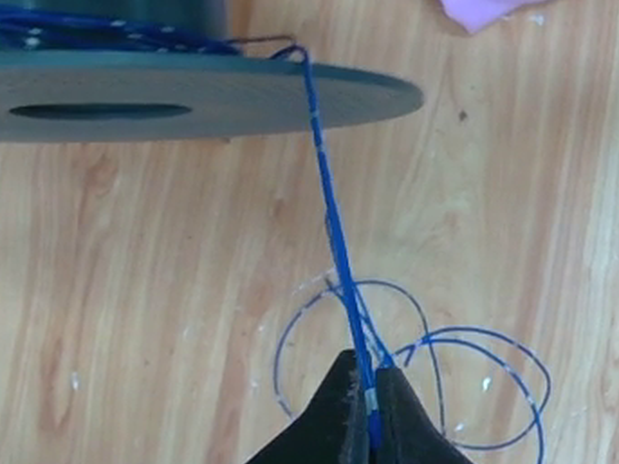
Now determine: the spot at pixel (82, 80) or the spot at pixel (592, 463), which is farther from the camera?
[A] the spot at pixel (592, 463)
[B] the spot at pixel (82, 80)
A
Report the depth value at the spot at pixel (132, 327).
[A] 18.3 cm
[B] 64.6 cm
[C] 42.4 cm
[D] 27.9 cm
C
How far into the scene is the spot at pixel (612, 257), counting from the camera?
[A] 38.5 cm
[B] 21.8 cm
A
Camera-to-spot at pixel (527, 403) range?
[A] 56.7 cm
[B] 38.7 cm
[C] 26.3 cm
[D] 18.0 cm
B
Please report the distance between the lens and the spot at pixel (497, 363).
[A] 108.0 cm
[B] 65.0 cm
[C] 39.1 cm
C
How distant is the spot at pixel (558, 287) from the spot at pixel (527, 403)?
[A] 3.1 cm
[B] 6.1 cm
B
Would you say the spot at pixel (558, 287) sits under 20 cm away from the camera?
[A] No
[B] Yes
A
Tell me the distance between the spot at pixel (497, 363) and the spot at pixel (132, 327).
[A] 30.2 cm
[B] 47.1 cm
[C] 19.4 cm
C
